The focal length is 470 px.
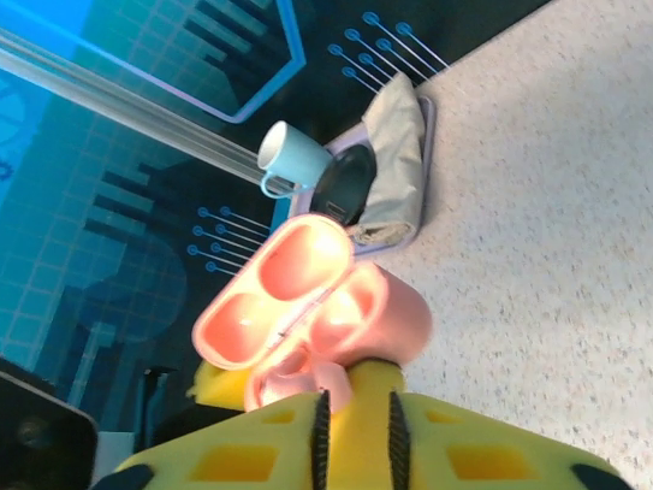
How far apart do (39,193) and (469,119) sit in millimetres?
625

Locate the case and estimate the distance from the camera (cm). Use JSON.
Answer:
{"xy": [375, 314], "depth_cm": 13.6}

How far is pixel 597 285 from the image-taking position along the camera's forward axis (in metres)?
0.361

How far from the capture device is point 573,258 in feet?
1.266

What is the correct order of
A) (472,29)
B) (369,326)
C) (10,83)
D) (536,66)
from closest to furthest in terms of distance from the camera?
(369,326) < (536,66) < (472,29) < (10,83)

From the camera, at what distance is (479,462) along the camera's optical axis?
70 mm

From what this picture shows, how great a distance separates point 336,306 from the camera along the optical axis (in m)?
0.140

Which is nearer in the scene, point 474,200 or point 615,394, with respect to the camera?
point 615,394

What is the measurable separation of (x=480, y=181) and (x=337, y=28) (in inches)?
11.01

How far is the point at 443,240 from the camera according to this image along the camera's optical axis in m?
0.521

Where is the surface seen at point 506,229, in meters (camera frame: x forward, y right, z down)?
(0.453, 0.177, -0.015)

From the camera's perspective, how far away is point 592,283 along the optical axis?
365mm

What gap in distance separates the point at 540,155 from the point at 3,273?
2.316 feet

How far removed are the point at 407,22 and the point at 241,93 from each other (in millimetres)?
302

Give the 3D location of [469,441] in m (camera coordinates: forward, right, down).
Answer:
(0.069, 0.021, 0.029)

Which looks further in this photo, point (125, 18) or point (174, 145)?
point (174, 145)

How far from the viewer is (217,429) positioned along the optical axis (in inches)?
2.93

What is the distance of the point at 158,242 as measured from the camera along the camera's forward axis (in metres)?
0.803
